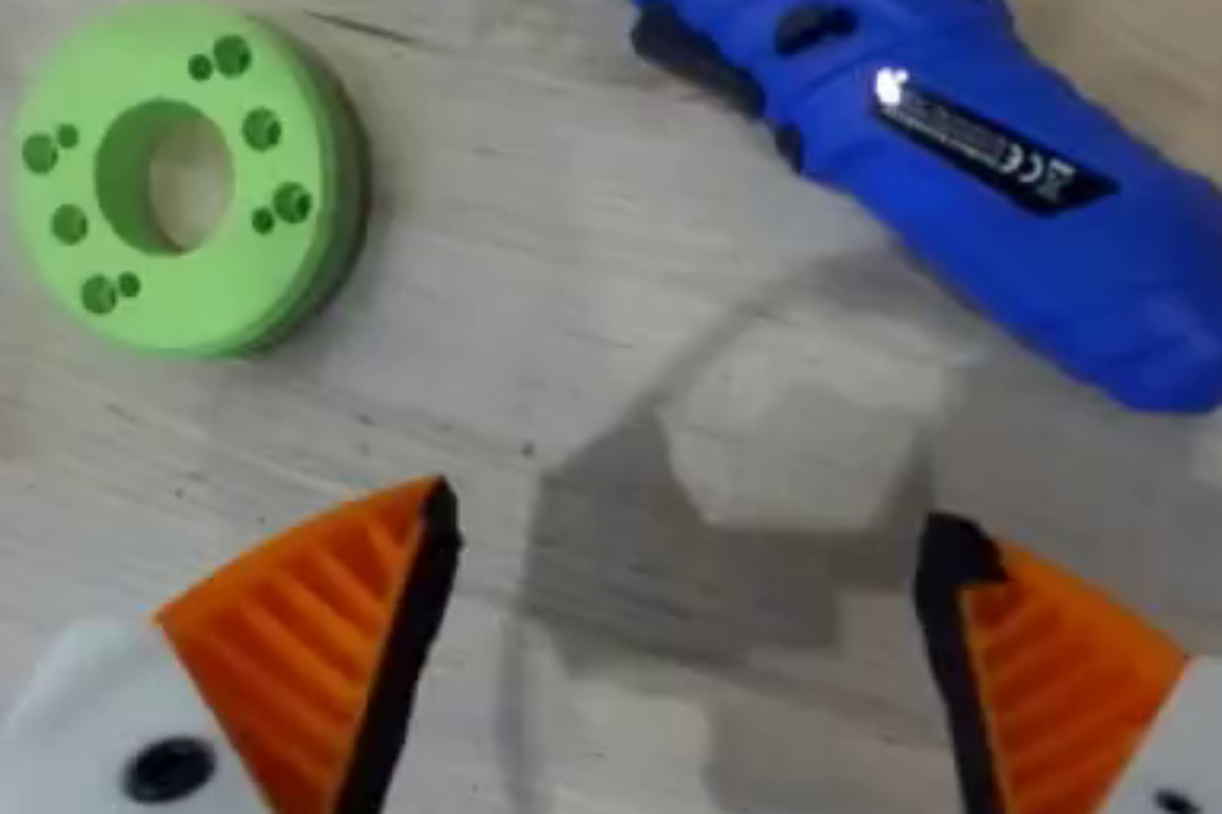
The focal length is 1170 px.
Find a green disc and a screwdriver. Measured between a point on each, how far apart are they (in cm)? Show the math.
Green disc: pixel (170, 62), depth ≈ 28.5 cm
Screwdriver: pixel (850, 39), depth ≈ 23.8 cm
Gap in the image plane ≈ 15.9 cm
Depth gap = 28.5 - 23.8 = 4.7 cm
Straight-line distance = sqrt(gap in the image plane^2 + depth gap^2) = sqrt(15.9^2 + 4.7^2) = 16.6 cm
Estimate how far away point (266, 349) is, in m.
0.309
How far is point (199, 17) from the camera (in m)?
0.282
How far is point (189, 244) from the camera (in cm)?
30.9
